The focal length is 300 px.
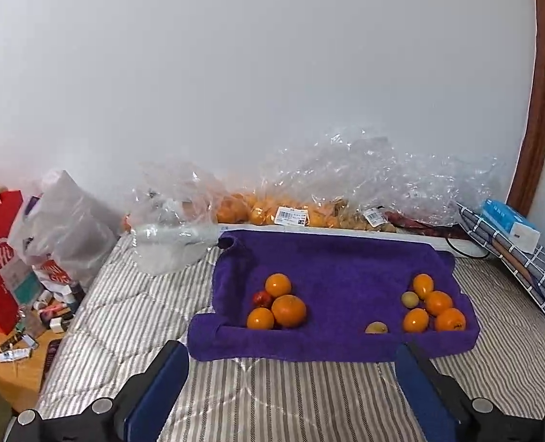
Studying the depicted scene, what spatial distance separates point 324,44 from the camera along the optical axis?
50.5 centimetres

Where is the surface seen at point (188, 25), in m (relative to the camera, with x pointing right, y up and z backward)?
(-0.169, 0.391, -0.474)

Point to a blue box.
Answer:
[514,239]

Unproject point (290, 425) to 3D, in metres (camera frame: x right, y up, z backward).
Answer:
(0.014, -0.192, -0.232)

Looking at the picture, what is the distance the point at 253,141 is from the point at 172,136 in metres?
0.17

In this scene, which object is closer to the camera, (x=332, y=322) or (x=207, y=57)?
(x=332, y=322)

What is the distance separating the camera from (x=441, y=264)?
0.42m

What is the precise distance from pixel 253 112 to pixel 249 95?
36 mm

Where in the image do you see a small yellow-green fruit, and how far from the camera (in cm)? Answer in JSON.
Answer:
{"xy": [409, 300], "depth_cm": 36.3}

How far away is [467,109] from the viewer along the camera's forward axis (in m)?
0.55

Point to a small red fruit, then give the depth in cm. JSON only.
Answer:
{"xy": [262, 299], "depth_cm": 35.9}

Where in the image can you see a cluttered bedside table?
(17,350)

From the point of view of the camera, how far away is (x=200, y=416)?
23.6 cm

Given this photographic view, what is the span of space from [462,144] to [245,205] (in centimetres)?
52.7

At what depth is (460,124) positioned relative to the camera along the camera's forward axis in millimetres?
570

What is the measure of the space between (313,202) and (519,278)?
16.84 inches

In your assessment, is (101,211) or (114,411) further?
(101,211)

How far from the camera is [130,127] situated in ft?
1.84

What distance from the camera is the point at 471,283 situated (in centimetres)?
43.2

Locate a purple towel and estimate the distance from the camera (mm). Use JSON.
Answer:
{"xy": [345, 268], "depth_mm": 448}

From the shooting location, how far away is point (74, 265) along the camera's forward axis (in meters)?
0.51

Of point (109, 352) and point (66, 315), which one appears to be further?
point (66, 315)
